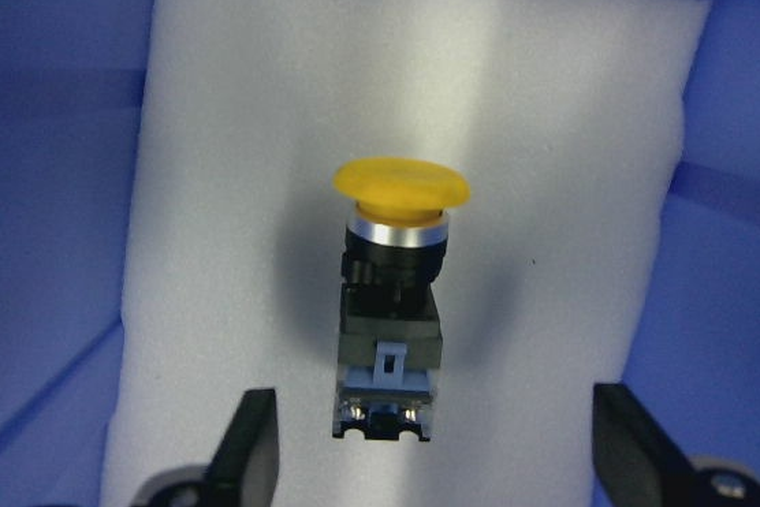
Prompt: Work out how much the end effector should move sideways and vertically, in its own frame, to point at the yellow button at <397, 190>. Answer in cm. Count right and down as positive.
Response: [-0.9, -5.4]

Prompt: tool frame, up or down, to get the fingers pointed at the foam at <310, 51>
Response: up

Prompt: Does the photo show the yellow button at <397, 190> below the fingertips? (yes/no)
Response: no

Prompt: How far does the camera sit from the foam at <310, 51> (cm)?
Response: 19.9

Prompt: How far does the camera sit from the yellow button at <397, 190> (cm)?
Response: 16.8

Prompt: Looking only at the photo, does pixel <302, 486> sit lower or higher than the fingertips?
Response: lower

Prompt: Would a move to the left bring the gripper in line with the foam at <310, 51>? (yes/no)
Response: yes

